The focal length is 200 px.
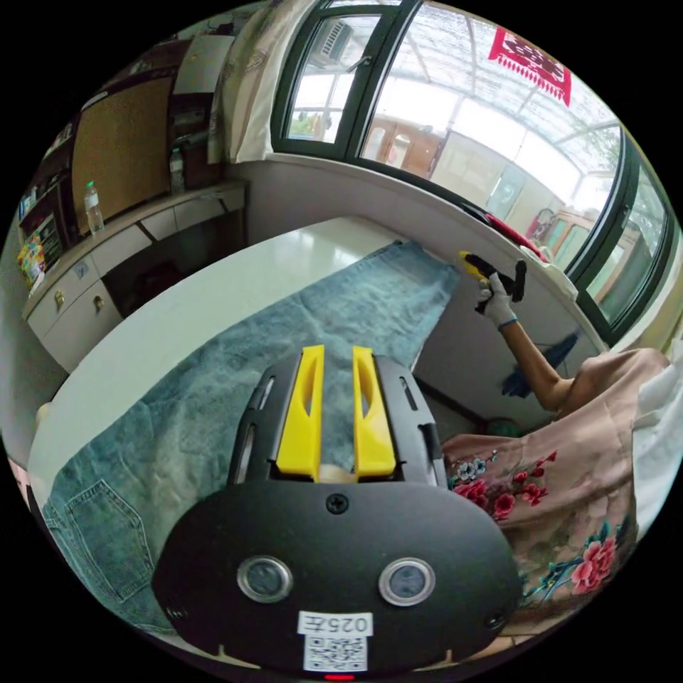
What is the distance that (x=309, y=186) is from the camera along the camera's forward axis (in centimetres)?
72.9

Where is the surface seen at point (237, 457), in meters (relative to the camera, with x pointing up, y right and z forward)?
(-0.040, -0.040, 0.061)

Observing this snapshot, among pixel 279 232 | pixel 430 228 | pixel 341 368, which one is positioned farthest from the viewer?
pixel 279 232

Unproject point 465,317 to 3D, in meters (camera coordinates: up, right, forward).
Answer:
(0.144, 0.564, 0.830)

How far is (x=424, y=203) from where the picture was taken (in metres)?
0.587

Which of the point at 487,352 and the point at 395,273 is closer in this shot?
the point at 395,273

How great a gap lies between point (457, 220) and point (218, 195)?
1131mm

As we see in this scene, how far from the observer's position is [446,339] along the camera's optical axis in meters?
0.963

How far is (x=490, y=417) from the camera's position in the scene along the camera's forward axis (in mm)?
1150

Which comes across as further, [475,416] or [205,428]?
[475,416]

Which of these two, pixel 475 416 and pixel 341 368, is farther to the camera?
pixel 475 416

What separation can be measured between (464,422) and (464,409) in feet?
0.360

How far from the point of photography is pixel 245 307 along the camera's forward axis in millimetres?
289

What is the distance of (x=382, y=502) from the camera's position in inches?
1.77

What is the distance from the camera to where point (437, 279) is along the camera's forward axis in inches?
20.03

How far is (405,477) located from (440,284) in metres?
0.540

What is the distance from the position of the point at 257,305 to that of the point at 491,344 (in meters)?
1.023

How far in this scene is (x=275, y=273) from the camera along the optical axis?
1.186 ft

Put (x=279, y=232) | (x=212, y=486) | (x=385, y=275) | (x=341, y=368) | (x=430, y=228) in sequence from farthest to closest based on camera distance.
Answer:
(x=279, y=232) → (x=430, y=228) → (x=385, y=275) → (x=341, y=368) → (x=212, y=486)

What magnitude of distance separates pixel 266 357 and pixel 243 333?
0.170 ft

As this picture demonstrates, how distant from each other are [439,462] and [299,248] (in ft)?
1.637

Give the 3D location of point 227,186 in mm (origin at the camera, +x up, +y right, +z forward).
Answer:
(857, -627, 733)

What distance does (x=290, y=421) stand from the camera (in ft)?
0.247
